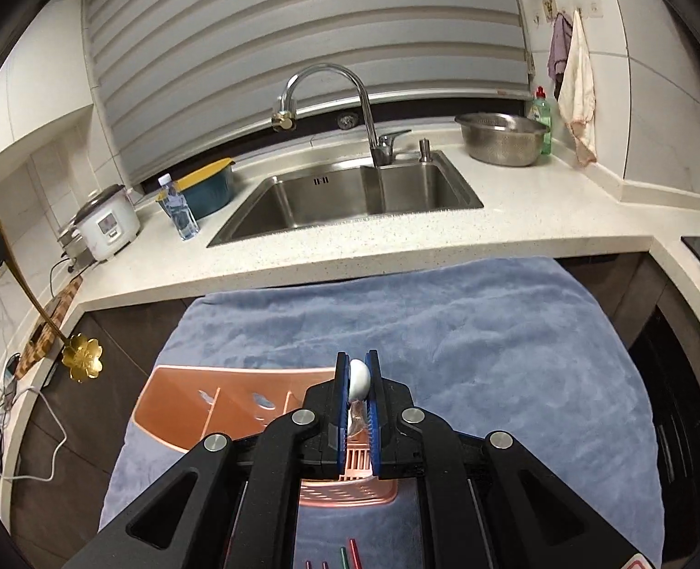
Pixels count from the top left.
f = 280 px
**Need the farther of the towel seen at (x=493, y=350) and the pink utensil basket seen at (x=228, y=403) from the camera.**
towel

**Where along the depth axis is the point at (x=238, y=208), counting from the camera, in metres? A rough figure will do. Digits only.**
0.72

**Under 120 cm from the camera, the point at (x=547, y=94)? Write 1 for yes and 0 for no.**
1

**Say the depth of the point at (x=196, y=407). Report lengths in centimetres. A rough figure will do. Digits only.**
22

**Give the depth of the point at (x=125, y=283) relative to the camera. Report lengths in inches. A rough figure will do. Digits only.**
22

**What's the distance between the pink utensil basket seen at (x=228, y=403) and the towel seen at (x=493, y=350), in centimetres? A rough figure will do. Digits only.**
28

